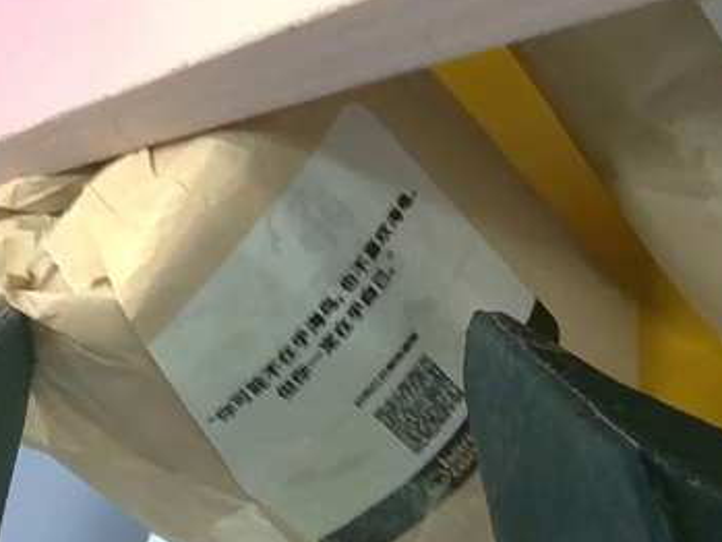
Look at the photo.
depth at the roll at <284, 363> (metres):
0.151
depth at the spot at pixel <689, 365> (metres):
0.204
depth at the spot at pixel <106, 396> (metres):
0.149
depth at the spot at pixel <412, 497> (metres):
0.172
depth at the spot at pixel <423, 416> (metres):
0.165
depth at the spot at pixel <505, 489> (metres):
0.132
